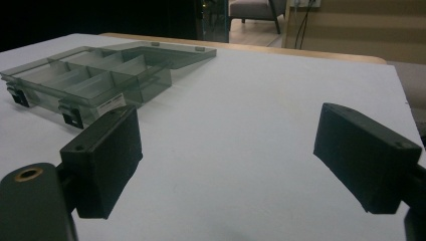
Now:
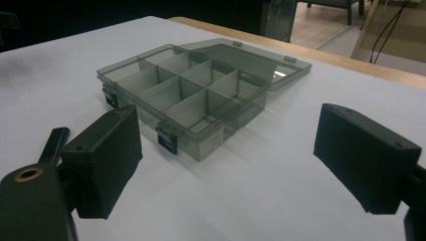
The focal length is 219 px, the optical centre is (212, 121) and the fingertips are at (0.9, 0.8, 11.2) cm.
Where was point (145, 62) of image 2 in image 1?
[55, 61]
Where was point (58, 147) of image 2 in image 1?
out of view
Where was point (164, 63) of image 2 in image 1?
[74, 60]
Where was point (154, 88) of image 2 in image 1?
[59, 77]
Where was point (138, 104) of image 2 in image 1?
[42, 91]
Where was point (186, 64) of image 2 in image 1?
[100, 61]
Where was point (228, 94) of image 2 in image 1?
[132, 73]
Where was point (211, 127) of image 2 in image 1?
[107, 93]
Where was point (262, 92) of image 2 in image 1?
[163, 69]
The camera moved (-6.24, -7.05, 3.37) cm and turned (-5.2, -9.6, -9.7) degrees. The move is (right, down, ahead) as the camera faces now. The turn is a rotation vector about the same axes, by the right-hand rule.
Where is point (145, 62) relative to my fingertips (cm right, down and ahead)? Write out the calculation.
Same point in image 1: (55, 61)
Lens distortion: small
Without the rotation = (55, 61) rotated by (5.2, 9.6, 9.7) degrees = (114, 24)
Shift in y = 24 − 62 = -38 px
Pixels from centre = 24 − 121 = -97 px
Depth = (focal length × move down − pixels from centre × move ahead) ÷ shift = (219 × (-7.05) − (-97) × 3.37) ÷ (-38) = (-1543.95 − (-326.89)) ÷ (-38) = -1217.06 ÷ (-38) = 32.0 cm
Right of the camera = (x − centre x) × depth ÷ focal length = (145 − 212) × 32.0 ÷ 219 = -9.8 cm
Down from the camera = (y − centre y) × depth ÷ focal length = (62 − 121) × 32.0 ÷ 219 = -8.6 cm
Offset = (right, down, depth) − fingertips = (-9.8, -8.6, 32.0) − (0.9, 0.8, 11.2) = (-10.7, -9.4, 20.8) cm
Is that point where the fingertips would close? no
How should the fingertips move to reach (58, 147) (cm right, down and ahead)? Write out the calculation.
Same point in image 1: out of view, so can't triangulate
Depth ≈ 23.2 cm
Right of the camera ≈ -16.5 cm
Down from the camera ≈ 2.8 cm
Offset = (right, down, depth) − fingertips = (-16.5, 2.8, 23.2) − (0.9, 0.8, 11.2) = (-17.4, 2.0, 12.0) cm
Is that point where the fingertips would close? no
